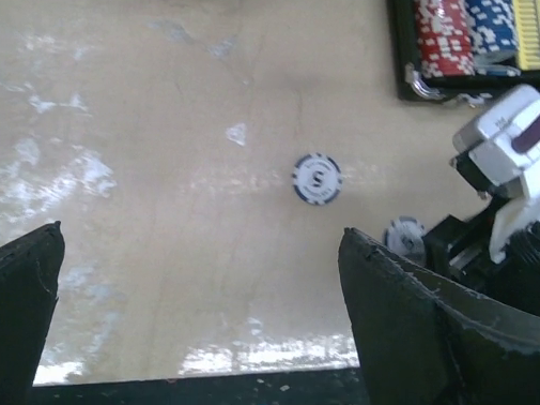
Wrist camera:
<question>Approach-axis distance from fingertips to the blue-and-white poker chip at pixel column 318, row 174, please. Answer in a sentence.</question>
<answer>Counting only the direction the gripper points, the blue-and-white poker chip at pixel column 318, row 174 is ahead of the jaw tips by 0.152 meters.</answer>
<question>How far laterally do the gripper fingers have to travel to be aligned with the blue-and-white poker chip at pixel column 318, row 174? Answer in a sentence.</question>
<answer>Taken left-right from the claw, the blue-and-white poker chip at pixel column 318, row 174 is located 0.081 meters right.</answer>
